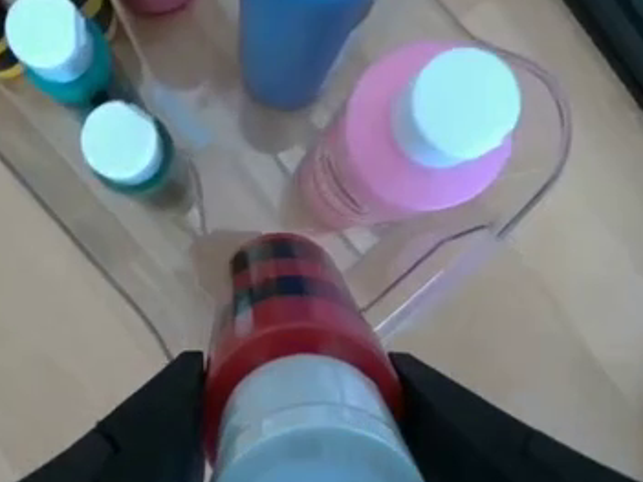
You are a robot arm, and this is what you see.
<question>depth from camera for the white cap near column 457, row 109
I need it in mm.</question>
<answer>~148 millimeters</answer>
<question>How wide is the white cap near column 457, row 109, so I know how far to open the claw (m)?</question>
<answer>~0.032 meters</answer>
